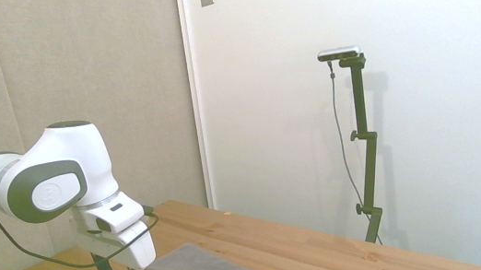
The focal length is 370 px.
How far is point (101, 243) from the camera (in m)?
0.654
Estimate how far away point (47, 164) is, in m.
0.527
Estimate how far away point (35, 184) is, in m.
0.505
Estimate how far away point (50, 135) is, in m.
0.559
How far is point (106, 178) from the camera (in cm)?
60.8
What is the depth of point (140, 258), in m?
0.599
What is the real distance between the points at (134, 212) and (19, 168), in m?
0.180
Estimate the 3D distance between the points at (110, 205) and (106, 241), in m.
0.076
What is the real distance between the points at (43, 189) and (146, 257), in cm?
19.6
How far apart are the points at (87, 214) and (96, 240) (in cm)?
8.7
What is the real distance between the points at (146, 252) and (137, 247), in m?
0.021
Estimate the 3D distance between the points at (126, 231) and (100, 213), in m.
0.052
